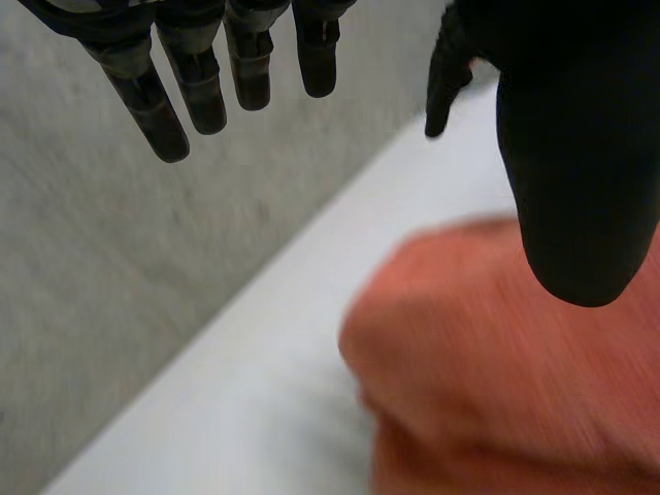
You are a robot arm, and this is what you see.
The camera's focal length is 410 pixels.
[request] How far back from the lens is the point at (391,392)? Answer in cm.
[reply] 23.6 centimetres
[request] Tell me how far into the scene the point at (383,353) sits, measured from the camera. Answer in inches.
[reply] 9.5 inches
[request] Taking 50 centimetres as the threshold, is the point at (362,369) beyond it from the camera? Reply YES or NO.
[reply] NO
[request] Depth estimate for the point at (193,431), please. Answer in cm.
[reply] 39.8 centimetres
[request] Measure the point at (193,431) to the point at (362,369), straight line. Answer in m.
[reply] 0.238 metres
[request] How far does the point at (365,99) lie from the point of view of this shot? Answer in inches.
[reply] 31.6 inches
